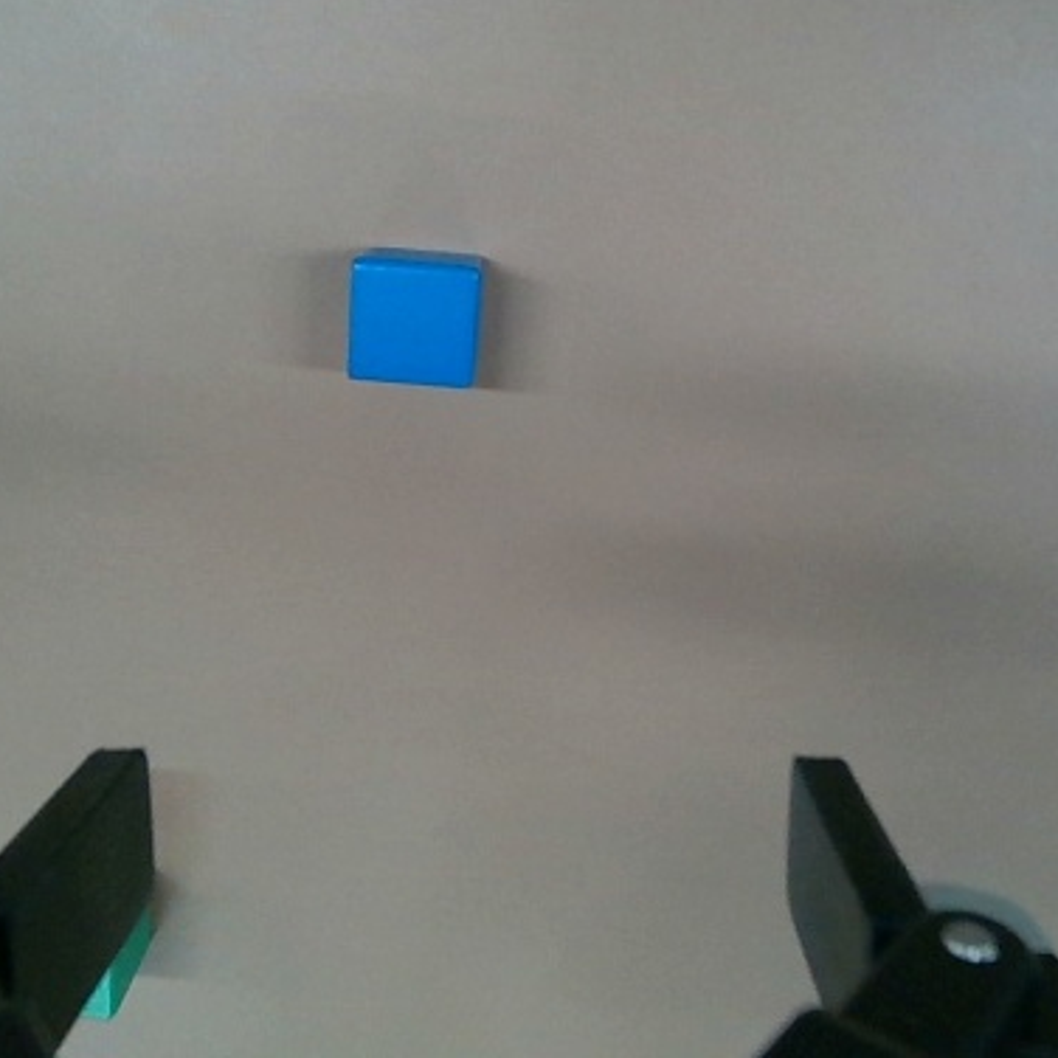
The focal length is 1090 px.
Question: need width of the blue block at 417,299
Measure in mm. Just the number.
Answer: 50

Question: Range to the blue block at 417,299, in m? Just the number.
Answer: 0.430

